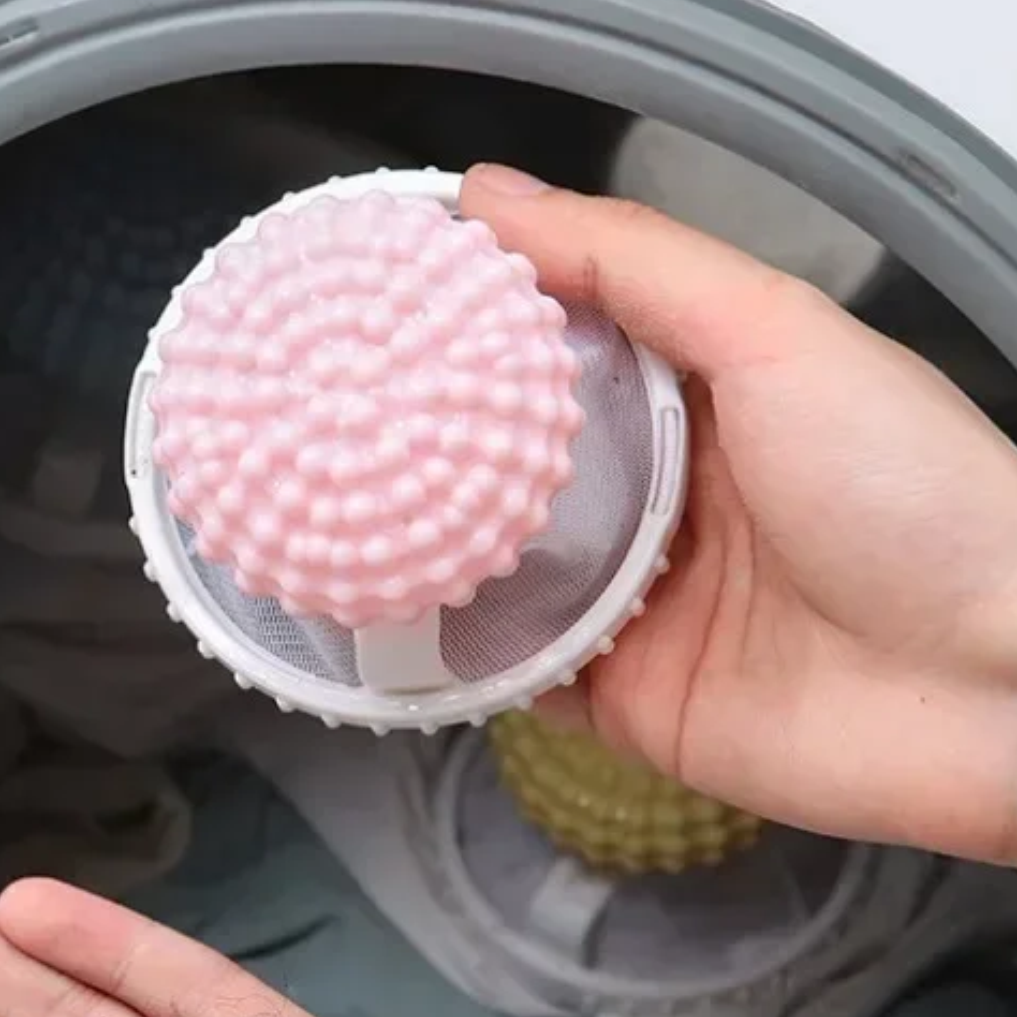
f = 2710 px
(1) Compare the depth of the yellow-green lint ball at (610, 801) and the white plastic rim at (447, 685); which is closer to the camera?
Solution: white plastic rim
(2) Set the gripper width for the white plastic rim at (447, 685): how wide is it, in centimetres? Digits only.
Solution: 9.7
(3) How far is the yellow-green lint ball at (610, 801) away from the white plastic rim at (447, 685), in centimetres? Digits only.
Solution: 14.2
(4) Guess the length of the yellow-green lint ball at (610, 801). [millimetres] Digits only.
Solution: 61
